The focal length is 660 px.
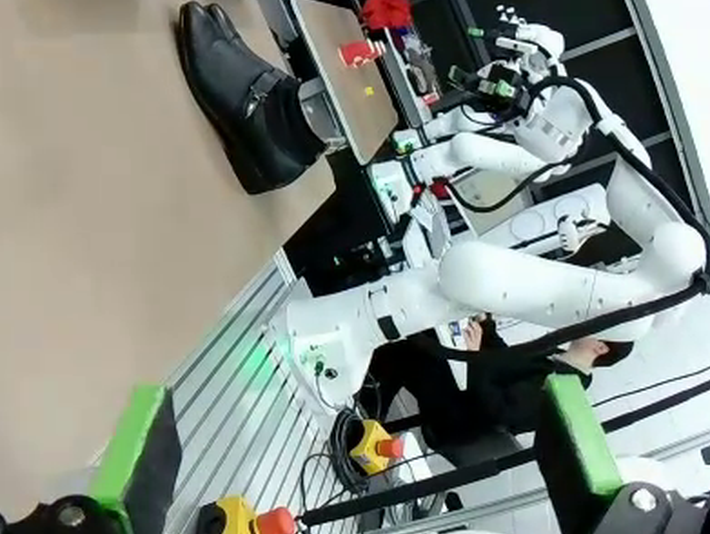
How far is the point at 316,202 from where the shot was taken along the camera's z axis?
1.104 meters

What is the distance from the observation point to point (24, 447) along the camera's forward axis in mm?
370

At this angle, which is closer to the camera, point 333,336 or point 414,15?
point 333,336

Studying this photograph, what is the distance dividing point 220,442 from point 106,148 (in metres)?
0.430

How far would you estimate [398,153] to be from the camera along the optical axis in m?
2.470

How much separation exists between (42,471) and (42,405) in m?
0.045

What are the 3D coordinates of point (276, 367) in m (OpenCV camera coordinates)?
(-0.125, 0.163, 1.048)

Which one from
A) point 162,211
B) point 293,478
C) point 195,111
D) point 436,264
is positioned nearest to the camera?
point 162,211

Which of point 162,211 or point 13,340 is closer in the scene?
point 13,340

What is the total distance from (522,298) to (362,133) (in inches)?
49.77

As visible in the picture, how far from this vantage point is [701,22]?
11.837 ft

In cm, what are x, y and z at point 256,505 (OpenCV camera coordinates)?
(-13.3, 32.8, 85.6)

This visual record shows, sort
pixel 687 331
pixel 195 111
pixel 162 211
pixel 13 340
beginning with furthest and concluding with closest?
pixel 687 331 > pixel 195 111 > pixel 162 211 > pixel 13 340

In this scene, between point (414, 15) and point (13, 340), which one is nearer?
point (13, 340)

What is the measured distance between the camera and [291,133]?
33.68 inches

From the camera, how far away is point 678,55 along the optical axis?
3.712m

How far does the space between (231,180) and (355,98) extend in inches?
59.88

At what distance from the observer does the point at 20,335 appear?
400mm

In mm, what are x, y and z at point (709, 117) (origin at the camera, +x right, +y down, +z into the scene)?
(2306, -938, 3778)

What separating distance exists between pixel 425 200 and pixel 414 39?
1.892 meters

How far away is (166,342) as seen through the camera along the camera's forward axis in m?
0.561

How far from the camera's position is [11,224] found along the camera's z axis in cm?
42.2

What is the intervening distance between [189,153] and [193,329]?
0.724ft
